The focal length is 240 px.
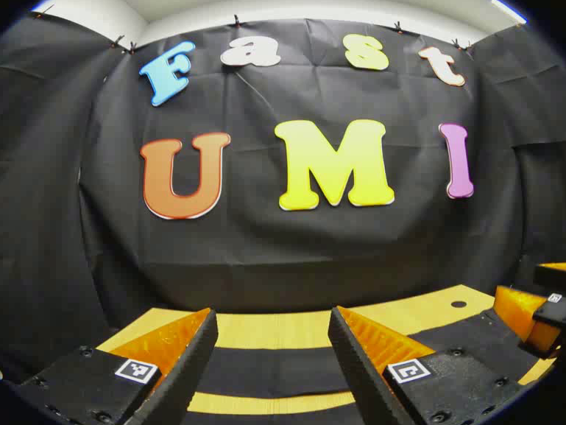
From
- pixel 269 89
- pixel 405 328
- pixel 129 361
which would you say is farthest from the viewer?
pixel 269 89

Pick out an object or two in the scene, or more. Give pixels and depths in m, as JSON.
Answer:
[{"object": "pale wooden desk", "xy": [280, 328], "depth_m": 0.531}]

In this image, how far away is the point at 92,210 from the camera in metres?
0.635

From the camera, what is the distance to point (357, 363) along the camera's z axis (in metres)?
0.081

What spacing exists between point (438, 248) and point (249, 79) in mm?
890

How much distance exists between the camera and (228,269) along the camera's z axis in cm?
63.0

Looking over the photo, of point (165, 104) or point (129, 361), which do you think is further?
point (165, 104)

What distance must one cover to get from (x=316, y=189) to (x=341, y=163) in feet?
0.388

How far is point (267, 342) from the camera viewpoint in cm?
45.8

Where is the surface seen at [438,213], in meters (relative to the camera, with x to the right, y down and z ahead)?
(0.497, -0.001, 0.636)

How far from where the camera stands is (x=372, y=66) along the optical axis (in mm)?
665

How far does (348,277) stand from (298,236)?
20.1 centimetres

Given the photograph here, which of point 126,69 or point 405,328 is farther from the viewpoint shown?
point 126,69

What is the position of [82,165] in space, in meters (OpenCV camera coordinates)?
(-0.761, -0.211, 0.634)

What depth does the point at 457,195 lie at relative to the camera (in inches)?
24.57

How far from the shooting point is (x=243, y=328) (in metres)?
0.534

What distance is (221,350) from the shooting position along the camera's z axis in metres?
0.417

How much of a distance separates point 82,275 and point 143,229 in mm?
335
